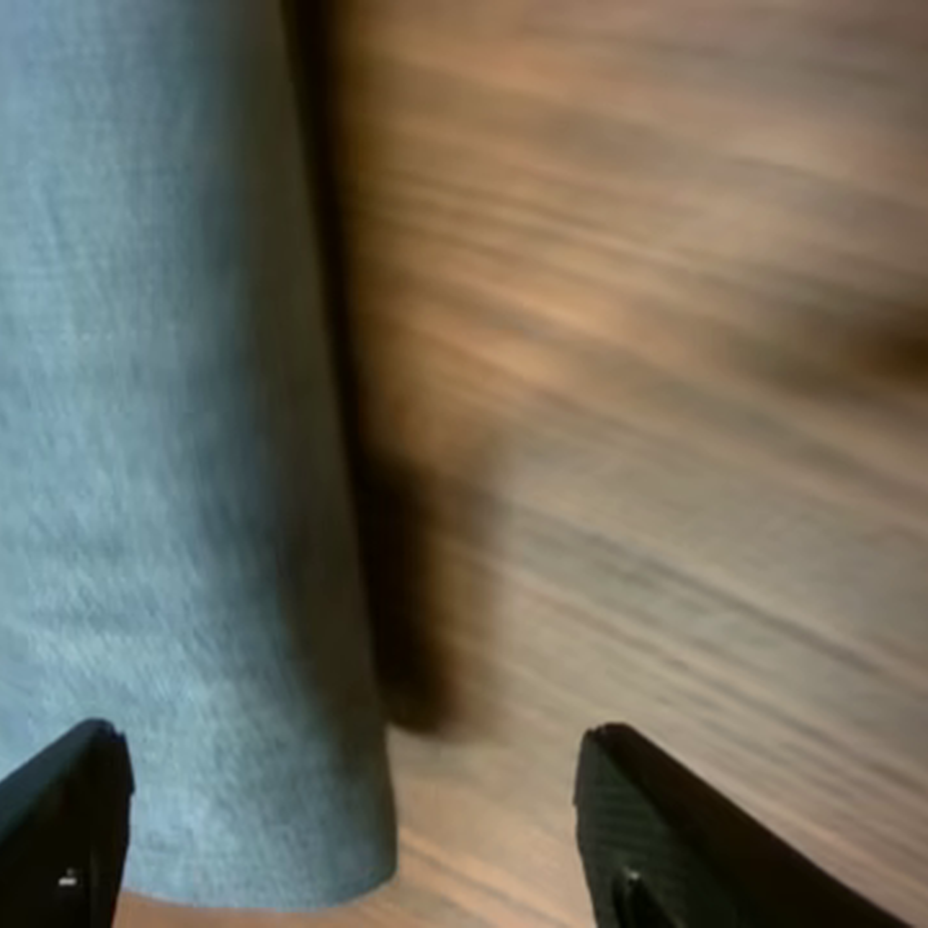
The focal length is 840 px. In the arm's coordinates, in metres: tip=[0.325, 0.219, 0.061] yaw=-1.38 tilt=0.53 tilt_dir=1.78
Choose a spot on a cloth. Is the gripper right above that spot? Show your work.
Cloth: at (50, 387)
Where the gripper would land: (553, 512)
Error right in the image ≈ -0.084 m
Error up in the image ≈ 0.019 m
Image right, in the arm's axes = (cos(yaw), sin(yaw)) = (cos(-1.38), sin(-1.38)) = (0.190, -0.982)
Image up, in the arm's axes = (-sin(yaw), cos(yaw)) = (0.982, 0.190)
Move = error right × image right + error up × image up = -0.084 × (0.190, -0.982) + 0.019 × (0.982, 0.190) = (0.003, 0.086) m
New position = tip + move = (0.325, 0.219) + (0.003, 0.086) = (0.328, 0.305) m
Distance to move = √(0.003² + 0.086²) = 0.086 m
Lined up (within 0.02 m)? 0.086 ≥ 0.02, so no
